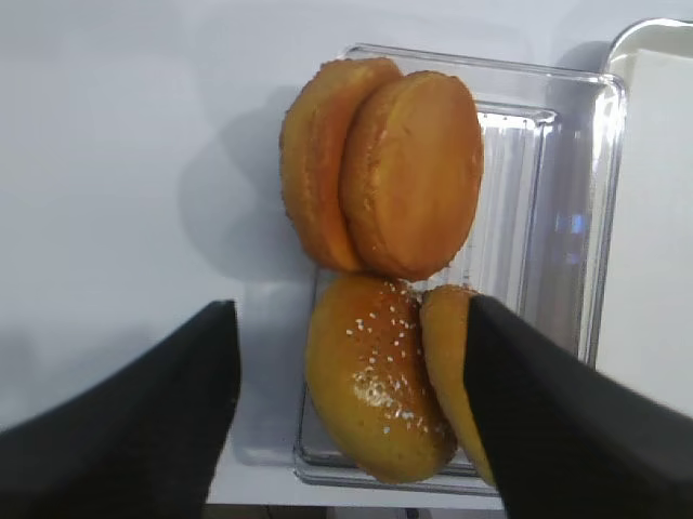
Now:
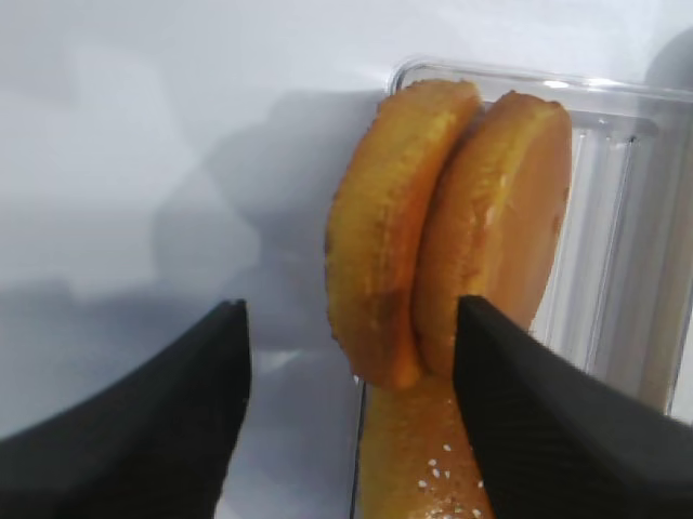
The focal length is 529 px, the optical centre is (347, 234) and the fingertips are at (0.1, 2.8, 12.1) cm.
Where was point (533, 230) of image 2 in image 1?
[440, 161]
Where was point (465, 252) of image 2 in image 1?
[369, 148]
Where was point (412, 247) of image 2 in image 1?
[337, 145]
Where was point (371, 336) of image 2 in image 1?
[307, 202]
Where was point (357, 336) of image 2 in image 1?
[298, 203]
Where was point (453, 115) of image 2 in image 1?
[370, 71]
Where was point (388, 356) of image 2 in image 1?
[319, 217]
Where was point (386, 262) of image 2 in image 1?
[313, 145]
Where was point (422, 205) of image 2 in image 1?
[345, 121]
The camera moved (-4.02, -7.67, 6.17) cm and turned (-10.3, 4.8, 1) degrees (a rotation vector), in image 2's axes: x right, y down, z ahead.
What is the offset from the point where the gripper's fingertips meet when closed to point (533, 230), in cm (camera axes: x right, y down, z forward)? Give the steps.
Same point in image 1: (440, 161)
Lens distortion: small
With the camera's turn undone = (440, 161) rotated by (10.3, -4.8, -1) degrees = (396, 61)
Disparity in y = 61 - 230 = -169 px
Pixels from centre = 61 - 234 = -173 px
Depth = (focal length × move down - pixels from centre × move ahead) / disparity = (529 × (-7.67) - (-173) × 6.17) / (-169) = (-4057.43 - (-1067.41)) / (-169) = -2990.02 / (-169) = 17.7 cm
Right of the camera = (x - centre x) × depth / focal length = (533 - 347) × 17.7 / 529 = 6.2 cm
Down from the camera = (y - centre y) × depth / focal length = (230 - 234) × 17.7 / 529 = -0.1 cm
Offset = (right, down, depth) - fingertips = (6.2, -0.1, 17.7) - (0.1, 2.8, 12.1) = (6.1, -2.9, 5.6) cm
Between the fingers? no
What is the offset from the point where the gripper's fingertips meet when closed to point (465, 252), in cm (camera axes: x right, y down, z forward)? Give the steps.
Same point in image 1: (369, 148)
Lens distortion: small
With the camera's turn undone = (369, 148) rotated by (10.3, -4.8, -1) degrees = (322, 46)
Disparity in y = 46 - 252 = -206 px
Pixels from centre = 46 - 234 = -188 px
Depth = (focal length × move down - pixels from centre × move ahead) / disparity = (529 × (-7.67) - (-188) × 6.17) / (-206) = (-4057.43 - (-1159.96)) / (-206) = -2897.47 / (-206) = 14.1 cm
Right of the camera = (x - centre x) × depth / focal length = (465 - 347) × 14.1 / 529 = 3.1 cm
Down from the camera = (y - centre y) × depth / focal length = (252 - 234) × 14.1 / 529 = 0.5 cm
Offset = (right, down, depth) - fingertips = (3.1, 0.5, 14.1) - (0.1, 2.8, 12.1) = (3.0, -2.3, 2.0) cm
Between the fingers? no
